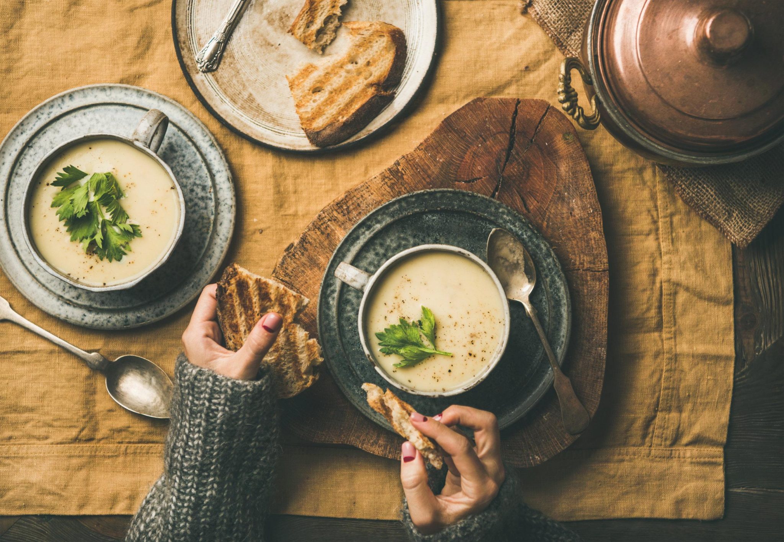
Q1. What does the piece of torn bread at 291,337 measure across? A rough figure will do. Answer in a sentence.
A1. The real width of the piece of torn bread at 291,337 is roughly 7 cm.

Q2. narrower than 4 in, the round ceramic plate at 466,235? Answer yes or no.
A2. No.

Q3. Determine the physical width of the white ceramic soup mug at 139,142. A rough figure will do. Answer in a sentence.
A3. From the image, the width of the white ceramic soup mug at 139,142 is estimated at 12 cm.

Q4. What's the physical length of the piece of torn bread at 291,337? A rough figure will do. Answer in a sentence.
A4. The overall length of the piece of torn bread at 291,337 works out to 11 cm.

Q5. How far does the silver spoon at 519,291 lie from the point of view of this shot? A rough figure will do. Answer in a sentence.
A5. The silver spoon at 519,291 lies at roughly 51 cm from the camera.

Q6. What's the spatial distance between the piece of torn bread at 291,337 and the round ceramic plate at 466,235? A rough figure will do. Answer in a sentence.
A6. The distance separating the piece of torn bread at 291,337 and the round ceramic plate at 466,235 is roughly 17 cm.

